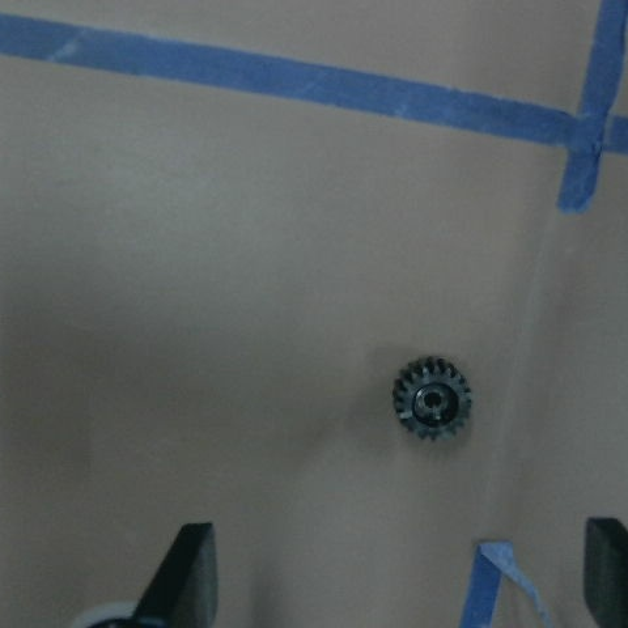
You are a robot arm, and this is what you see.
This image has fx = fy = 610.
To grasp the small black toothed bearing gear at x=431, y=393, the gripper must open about 2 centimeters.
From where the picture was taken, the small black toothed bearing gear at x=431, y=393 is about 17 centimeters away.
